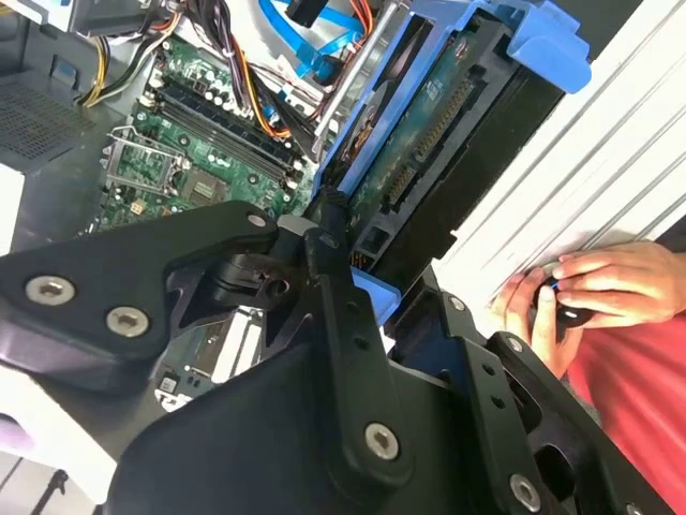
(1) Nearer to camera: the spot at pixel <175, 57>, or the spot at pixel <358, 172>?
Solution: the spot at pixel <358, 172>
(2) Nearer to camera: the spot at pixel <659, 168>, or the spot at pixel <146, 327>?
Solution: the spot at pixel <146, 327>
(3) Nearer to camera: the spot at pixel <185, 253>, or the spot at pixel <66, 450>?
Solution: the spot at pixel <66, 450>
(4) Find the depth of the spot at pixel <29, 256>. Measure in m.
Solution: 0.067 metres
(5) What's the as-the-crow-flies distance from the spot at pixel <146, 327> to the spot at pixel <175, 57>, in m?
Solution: 0.378 metres
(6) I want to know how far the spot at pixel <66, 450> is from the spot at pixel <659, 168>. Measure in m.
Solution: 0.532 metres
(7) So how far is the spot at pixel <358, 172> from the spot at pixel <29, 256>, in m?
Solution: 0.102 metres
